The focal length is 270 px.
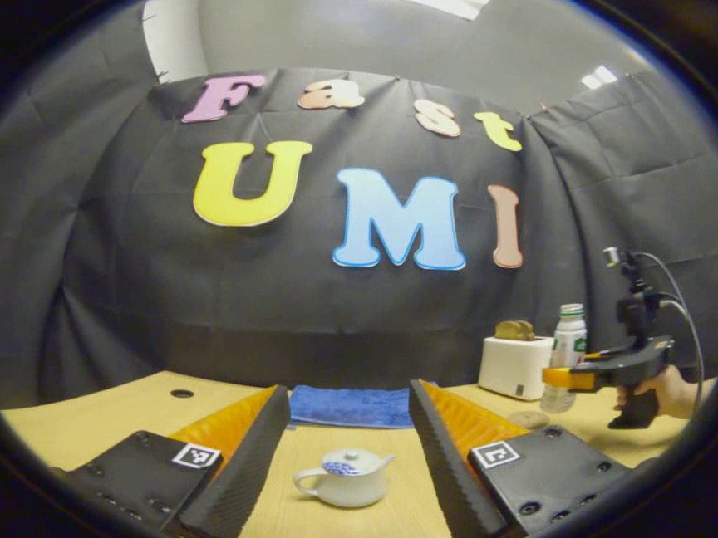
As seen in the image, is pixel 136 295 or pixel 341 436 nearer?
pixel 341 436

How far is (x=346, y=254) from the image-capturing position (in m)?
0.71

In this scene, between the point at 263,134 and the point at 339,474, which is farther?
the point at 263,134

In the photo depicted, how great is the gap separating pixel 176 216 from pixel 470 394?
1.04 metres

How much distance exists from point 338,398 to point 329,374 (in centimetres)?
12.6

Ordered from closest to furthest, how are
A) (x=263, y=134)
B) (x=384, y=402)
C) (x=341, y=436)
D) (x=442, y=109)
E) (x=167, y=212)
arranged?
(x=341, y=436) → (x=384, y=402) → (x=167, y=212) → (x=263, y=134) → (x=442, y=109)

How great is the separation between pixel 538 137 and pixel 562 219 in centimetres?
53.7

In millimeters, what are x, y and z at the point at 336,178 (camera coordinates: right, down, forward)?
(-67, -316, 766)

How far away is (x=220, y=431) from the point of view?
0.260 ft

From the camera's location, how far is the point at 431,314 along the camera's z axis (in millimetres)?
724

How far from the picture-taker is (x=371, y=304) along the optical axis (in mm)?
701

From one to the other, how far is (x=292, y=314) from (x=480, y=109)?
137.1cm

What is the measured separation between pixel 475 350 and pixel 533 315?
0.29 m

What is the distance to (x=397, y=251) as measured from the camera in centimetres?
74.3

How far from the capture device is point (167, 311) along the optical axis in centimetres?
59.5

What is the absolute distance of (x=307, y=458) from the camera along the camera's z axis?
0.994 ft

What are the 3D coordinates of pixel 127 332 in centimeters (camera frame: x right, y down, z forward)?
(-69.8, 21.6, 55.3)

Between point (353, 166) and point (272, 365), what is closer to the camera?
point (272, 365)

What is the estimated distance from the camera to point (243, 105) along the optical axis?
77.9 cm

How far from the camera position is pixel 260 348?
630 mm

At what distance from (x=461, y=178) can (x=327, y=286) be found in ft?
2.11

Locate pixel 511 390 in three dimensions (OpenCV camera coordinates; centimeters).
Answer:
(39.7, 34.9, 53.3)

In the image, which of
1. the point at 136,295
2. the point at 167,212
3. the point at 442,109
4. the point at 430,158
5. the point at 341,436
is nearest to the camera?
the point at 341,436
